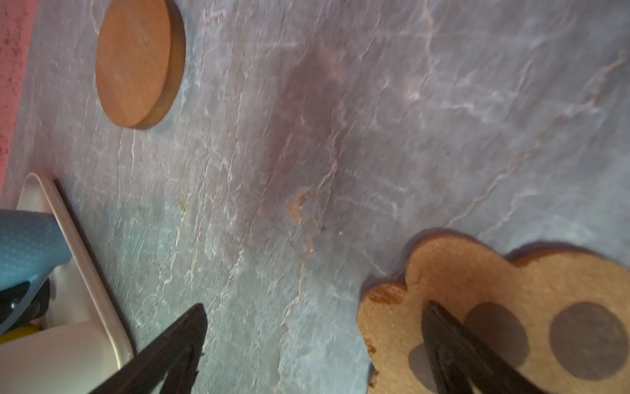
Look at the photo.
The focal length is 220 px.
How big is the sideways gap from the hand to the wooden disc at pixel (141, 48), and which way in m? Return JSON. Positive means left. Answer: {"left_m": 0.13}
Ignoring left-right and up-down, how far ahead of the fingers along the gripper's axis is the wooden disc at pixel (141, 48) in m? Return JSON. Answer: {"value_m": 0.14}
Gripper vs the wooden disc at pixel (141, 48) in the camera picture: move up or move down to point straight at it? Return JSON. Answer: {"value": "up"}
